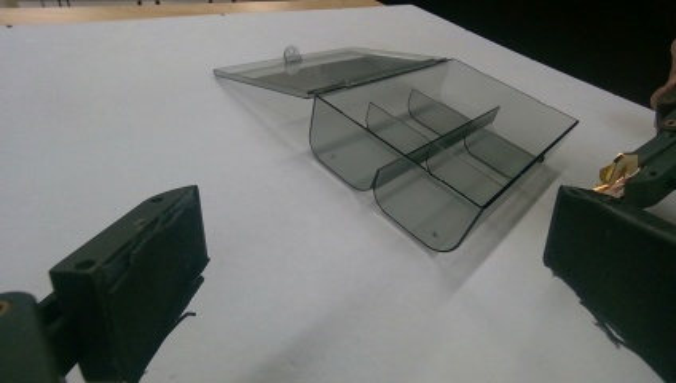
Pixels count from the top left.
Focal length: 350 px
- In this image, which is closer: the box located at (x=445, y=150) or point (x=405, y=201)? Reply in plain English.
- Point (x=405, y=201), I think.
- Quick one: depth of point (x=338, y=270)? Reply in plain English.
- Close to 179 millimeters.
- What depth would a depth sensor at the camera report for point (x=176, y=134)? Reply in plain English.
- I'd say 233 millimeters.
